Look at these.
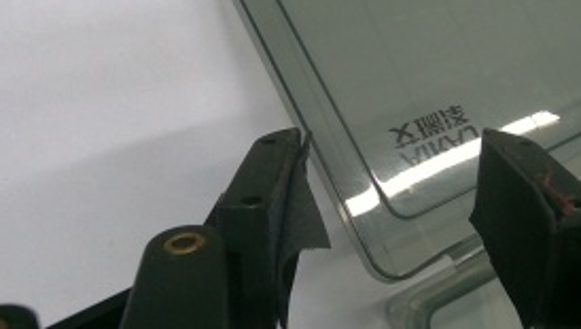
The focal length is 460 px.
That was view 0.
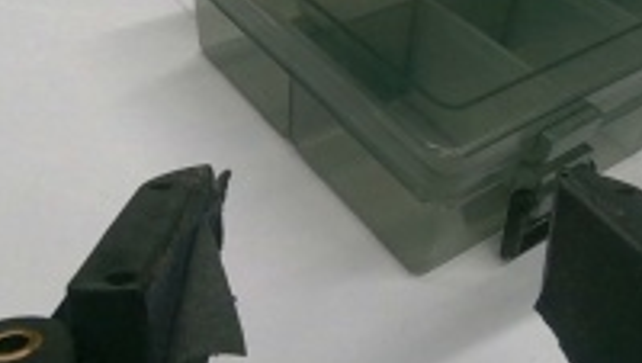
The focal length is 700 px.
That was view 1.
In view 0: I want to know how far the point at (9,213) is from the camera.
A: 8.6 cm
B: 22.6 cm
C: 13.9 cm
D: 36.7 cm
C
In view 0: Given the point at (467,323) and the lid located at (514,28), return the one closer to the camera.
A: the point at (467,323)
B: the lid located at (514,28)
A
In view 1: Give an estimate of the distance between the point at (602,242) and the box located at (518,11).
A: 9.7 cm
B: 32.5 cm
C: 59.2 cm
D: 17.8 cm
D
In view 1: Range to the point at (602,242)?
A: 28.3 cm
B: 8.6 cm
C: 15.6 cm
B
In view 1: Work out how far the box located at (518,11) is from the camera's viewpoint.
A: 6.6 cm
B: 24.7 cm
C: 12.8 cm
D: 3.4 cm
B
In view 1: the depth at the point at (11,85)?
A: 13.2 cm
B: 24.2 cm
B
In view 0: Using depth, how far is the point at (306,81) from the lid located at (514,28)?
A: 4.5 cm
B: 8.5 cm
B
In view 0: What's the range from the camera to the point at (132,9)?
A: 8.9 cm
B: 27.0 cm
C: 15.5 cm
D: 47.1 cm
C
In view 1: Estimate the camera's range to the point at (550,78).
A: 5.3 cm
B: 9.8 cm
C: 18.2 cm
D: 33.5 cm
C
